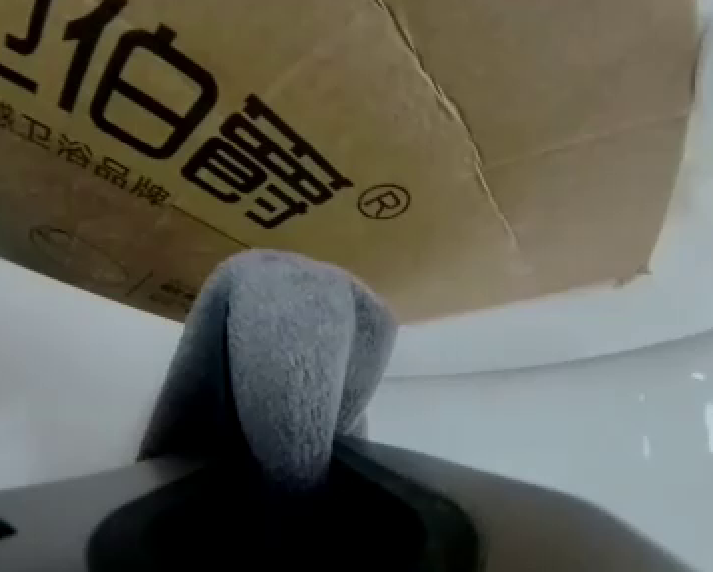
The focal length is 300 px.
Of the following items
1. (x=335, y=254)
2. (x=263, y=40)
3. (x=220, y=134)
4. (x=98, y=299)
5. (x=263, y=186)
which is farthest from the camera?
(x=335, y=254)

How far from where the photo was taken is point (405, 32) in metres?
0.10

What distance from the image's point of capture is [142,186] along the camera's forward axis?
0.520 feet

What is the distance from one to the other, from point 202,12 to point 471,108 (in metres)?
0.12

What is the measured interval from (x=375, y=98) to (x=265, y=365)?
12.1cm

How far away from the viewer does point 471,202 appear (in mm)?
189

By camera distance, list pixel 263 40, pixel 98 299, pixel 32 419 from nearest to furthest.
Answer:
1. pixel 32 419
2. pixel 98 299
3. pixel 263 40

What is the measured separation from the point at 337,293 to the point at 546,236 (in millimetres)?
190

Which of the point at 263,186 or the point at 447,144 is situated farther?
the point at 263,186

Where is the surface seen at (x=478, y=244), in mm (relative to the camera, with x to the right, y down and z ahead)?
(94, -32, 232)

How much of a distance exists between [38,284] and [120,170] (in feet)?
0.40

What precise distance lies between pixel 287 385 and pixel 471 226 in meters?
0.17

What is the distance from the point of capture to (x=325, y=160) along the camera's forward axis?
0.518 feet

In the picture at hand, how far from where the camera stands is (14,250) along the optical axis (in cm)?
19.4

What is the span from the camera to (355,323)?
0.11m

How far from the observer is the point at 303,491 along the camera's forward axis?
0.267ft

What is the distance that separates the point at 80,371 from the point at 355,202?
169 mm

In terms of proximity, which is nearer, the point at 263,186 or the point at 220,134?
the point at 220,134

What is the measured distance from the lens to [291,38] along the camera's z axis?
0.320ft

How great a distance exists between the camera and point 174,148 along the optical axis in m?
0.14

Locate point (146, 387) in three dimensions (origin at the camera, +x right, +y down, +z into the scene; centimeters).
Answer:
(-6.8, 3.5, 8.1)

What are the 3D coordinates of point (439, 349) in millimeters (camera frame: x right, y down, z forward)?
(105, 79, 380)

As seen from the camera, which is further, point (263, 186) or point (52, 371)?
point (263, 186)
